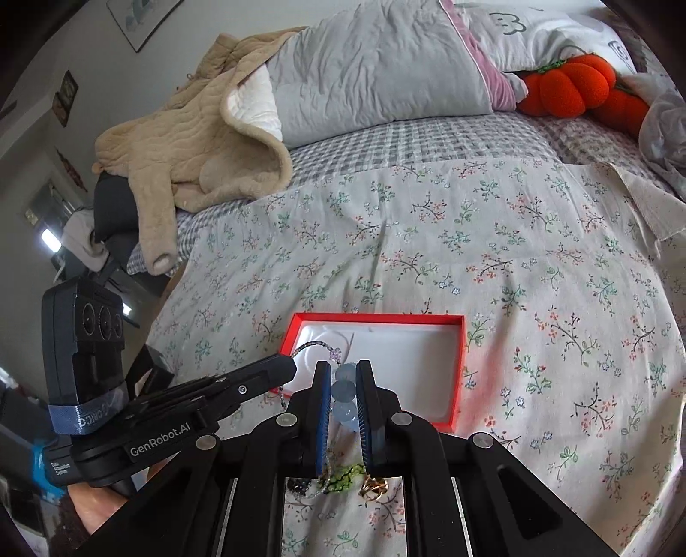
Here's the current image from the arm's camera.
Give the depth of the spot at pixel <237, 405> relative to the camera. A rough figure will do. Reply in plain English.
That's 13 centimetres.
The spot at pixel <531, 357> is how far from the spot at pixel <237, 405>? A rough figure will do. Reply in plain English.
It comes to 25 centimetres.
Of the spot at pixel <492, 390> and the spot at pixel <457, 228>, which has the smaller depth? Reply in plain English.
The spot at pixel <492, 390> is closer.
